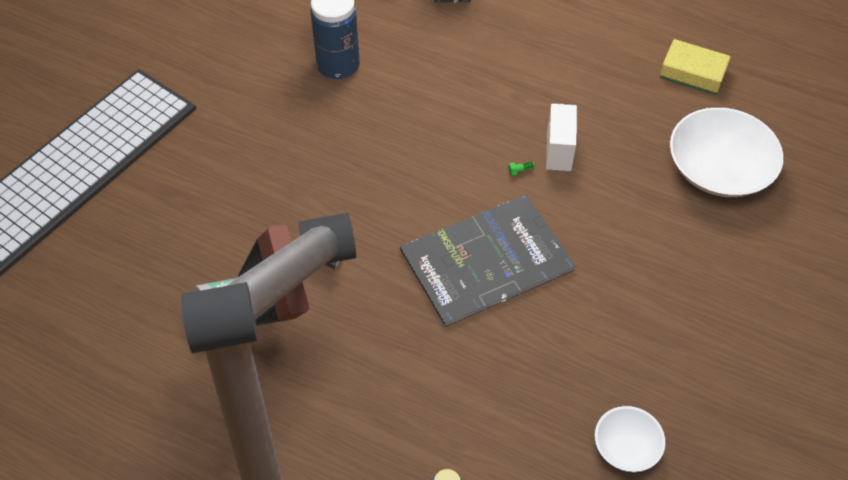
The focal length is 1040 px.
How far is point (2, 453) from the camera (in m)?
1.35
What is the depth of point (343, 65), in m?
1.69
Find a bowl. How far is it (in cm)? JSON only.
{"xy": [726, 152], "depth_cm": 163.3}
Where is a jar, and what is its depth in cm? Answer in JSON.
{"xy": [335, 37], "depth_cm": 163.6}
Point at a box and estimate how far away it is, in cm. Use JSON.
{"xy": [561, 137], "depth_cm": 157.0}
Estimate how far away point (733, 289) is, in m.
1.50
